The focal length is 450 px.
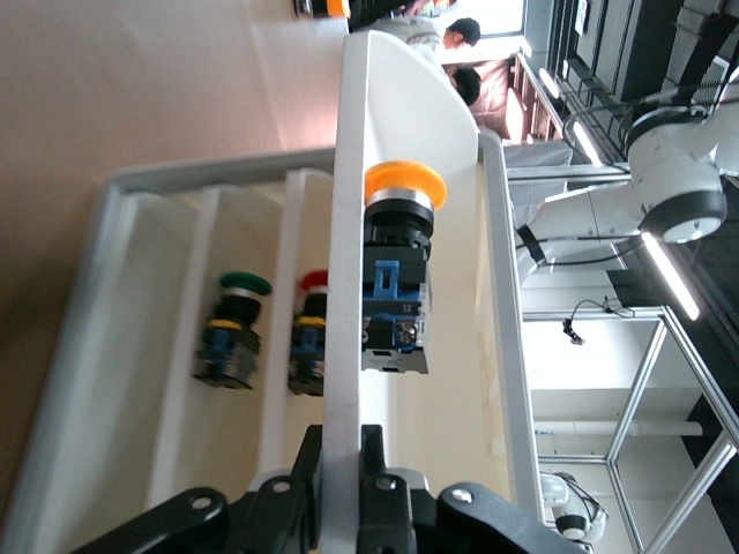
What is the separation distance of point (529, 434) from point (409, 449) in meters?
0.089

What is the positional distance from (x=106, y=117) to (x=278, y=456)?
0.928ft

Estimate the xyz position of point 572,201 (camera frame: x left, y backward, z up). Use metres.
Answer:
(-0.345, -0.773, 0.140)

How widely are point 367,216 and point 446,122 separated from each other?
9.9 centimetres

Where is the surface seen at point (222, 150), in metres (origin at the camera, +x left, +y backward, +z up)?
(0.175, -0.519, 0.153)

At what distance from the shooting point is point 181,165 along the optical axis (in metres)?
0.323

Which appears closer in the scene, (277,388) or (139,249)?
(277,388)

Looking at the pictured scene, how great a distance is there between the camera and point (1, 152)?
25.5 centimetres

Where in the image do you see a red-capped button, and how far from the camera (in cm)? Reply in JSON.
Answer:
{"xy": [310, 341], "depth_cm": 26.8}

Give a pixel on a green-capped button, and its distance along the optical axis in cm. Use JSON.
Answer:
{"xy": [232, 334], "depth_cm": 29.6}

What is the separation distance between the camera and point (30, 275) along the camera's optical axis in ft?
0.887

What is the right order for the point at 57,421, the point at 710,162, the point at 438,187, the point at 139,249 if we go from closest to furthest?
the point at 438,187
the point at 57,421
the point at 139,249
the point at 710,162

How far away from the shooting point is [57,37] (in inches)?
11.57

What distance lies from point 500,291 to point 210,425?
0.206m

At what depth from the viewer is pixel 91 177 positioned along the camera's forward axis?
1.049 feet

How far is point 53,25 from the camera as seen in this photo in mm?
292

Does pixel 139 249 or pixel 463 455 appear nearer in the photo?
pixel 463 455

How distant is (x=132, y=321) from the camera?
1.074ft

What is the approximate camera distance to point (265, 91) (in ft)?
2.145
